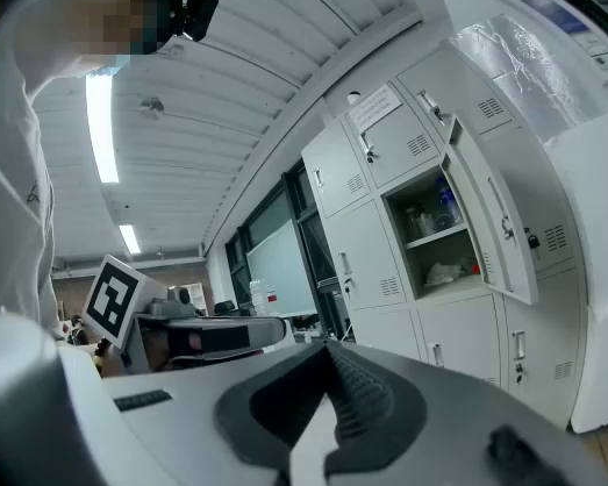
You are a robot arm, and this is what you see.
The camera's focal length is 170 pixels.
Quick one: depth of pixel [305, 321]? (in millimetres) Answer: 2301 mm
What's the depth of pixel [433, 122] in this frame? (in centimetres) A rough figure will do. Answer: 46 cm
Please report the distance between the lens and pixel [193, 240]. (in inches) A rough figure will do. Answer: 156 in
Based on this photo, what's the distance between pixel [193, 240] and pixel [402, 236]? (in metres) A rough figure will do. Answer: 4.52 m
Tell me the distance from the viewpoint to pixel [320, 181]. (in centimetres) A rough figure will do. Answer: 87 cm
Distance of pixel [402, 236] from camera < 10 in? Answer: Nope
